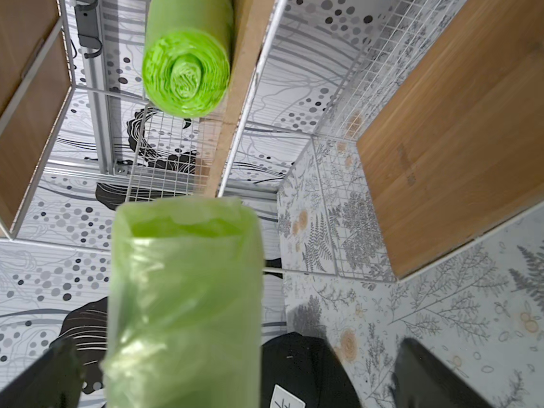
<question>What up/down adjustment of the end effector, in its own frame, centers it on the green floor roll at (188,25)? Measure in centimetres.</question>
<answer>7.7 cm up</answer>
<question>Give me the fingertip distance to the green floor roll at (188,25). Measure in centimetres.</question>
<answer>Approximately 12.7 cm</answer>
